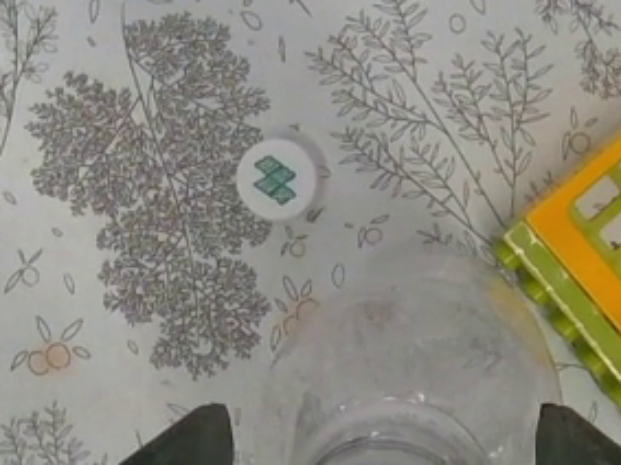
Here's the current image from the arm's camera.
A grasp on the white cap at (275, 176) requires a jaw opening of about 2.8 cm.
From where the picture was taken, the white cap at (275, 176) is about 30.5 cm away.
